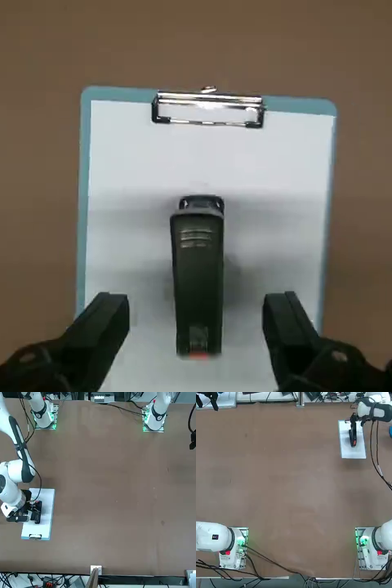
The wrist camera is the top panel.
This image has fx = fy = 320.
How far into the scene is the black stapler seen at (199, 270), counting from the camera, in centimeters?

Maybe 20.6 cm.

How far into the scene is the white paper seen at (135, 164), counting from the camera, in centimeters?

Maybe 27.9 cm.

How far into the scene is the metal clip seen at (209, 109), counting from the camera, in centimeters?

Maybe 27.2 cm.

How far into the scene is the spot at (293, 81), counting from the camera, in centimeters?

Maybe 27.0 cm.

